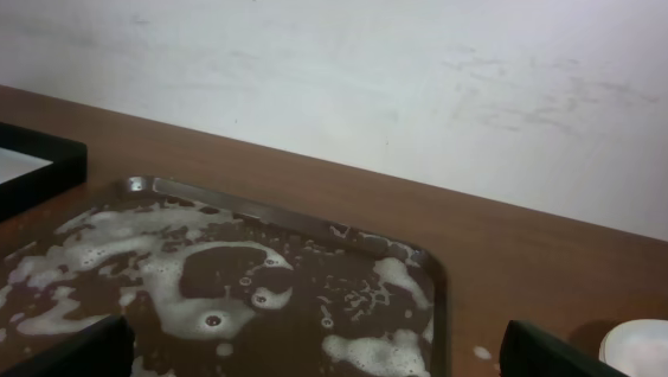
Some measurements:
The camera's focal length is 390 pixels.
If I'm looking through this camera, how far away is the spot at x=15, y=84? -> Somewhere near 77.0 cm.
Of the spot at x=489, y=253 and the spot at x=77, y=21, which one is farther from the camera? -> The spot at x=77, y=21, I'd say.
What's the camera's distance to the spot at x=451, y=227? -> It's 51.6 cm away.
